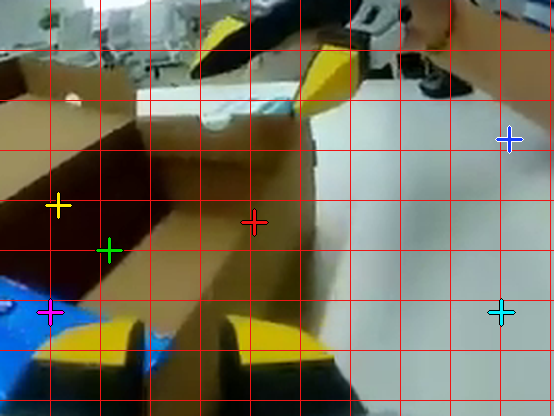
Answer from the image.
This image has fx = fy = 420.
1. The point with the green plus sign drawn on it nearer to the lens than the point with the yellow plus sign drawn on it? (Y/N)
N.
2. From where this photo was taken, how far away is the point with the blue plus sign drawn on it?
Roughly 44.6 cm.
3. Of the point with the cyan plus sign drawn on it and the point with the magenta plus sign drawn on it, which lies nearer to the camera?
The point with the magenta plus sign drawn on it.
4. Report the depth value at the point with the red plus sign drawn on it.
Roughly 18.2 cm.
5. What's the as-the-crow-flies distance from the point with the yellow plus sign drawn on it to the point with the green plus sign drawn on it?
Roughly 6.9 cm.
